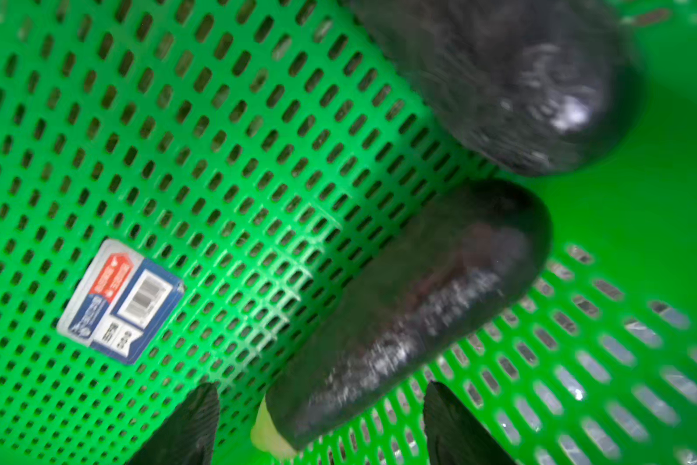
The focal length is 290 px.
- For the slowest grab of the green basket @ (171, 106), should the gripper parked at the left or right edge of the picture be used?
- right
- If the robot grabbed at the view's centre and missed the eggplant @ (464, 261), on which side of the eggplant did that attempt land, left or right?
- left
